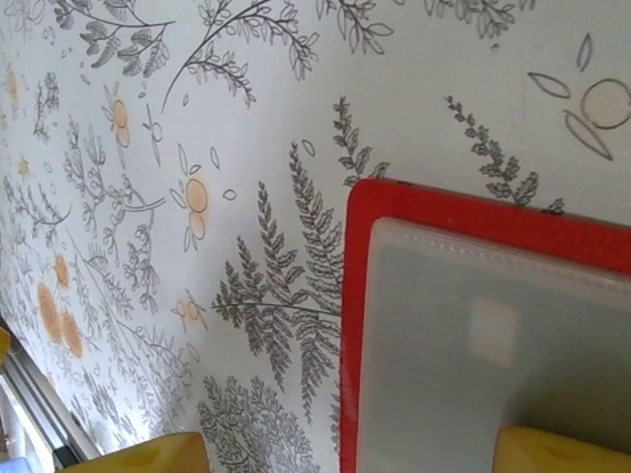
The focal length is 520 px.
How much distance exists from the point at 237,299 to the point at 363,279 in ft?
0.205

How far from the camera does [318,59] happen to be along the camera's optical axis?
0.391 feet

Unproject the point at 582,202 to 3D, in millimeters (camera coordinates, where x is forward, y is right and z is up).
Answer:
(81, 43, 5)

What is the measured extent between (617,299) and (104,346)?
254 millimetres

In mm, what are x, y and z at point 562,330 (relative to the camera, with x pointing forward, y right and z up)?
(81, 40, -15)

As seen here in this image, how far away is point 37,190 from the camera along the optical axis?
0.998 ft

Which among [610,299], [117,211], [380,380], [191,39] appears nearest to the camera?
[610,299]

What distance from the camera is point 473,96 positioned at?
9.2 centimetres

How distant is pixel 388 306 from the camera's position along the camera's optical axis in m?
0.107

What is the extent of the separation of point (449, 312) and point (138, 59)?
14.4 cm

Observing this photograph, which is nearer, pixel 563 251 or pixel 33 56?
pixel 563 251

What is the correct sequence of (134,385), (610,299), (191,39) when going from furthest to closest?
1. (134,385)
2. (191,39)
3. (610,299)

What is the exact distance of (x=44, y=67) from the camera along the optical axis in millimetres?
256

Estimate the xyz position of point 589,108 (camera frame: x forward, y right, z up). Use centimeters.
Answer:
(7.8, 4.2, 2.0)

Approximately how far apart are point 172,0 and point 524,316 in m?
0.137

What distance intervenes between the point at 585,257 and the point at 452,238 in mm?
24

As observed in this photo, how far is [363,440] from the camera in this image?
0.393ft

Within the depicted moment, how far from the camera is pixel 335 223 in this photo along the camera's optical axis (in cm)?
12.5

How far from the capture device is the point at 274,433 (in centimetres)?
16.3

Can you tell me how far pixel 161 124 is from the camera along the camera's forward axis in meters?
0.179

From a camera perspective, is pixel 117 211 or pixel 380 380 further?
pixel 117 211

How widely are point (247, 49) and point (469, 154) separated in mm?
71
